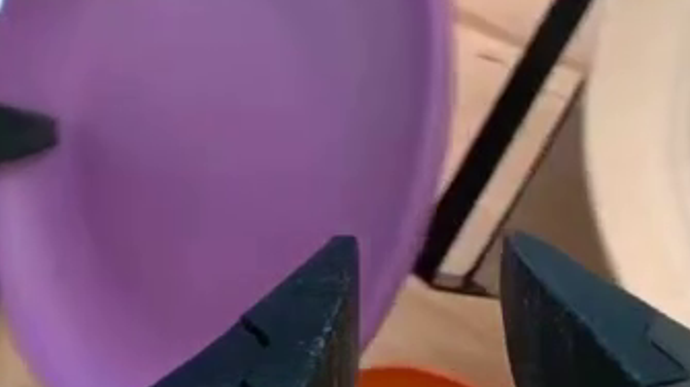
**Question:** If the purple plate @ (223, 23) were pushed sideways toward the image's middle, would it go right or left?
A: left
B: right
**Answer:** B

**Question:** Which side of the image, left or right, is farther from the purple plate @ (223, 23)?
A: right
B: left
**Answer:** A

